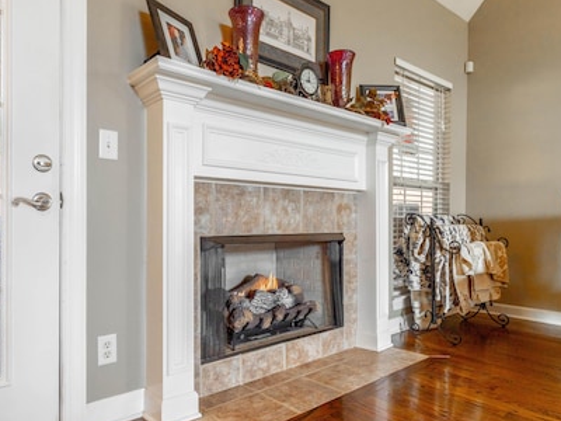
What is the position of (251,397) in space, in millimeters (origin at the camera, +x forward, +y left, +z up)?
(1987, 139, -908)

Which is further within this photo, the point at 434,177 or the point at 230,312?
the point at 434,177

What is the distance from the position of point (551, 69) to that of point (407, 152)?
142 centimetres

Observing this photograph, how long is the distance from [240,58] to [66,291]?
126 cm

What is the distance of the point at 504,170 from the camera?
380 cm

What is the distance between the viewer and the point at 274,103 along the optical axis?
208 centimetres

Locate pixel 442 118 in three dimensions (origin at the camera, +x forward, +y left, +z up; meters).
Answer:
(3.89, -1.51, 0.85)

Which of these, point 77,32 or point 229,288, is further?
point 229,288

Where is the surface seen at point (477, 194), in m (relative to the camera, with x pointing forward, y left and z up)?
(3.96, -1.87, 0.15)

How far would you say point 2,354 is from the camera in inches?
58.4

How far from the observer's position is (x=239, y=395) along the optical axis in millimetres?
2023

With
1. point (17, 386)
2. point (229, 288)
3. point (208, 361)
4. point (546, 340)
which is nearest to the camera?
point (17, 386)

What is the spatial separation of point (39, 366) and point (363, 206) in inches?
79.7

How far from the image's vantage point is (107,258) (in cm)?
172

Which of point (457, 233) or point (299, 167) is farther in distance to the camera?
point (457, 233)

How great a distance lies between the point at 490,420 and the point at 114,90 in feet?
7.00

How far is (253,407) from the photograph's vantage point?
1877 mm

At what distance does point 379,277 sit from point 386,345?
46cm

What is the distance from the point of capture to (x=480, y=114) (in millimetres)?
3978

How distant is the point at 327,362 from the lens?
2.47 meters

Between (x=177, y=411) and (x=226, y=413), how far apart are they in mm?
224

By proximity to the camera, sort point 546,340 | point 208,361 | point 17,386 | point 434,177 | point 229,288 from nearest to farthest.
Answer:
point 17,386, point 208,361, point 229,288, point 546,340, point 434,177

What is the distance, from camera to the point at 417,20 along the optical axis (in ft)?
11.5
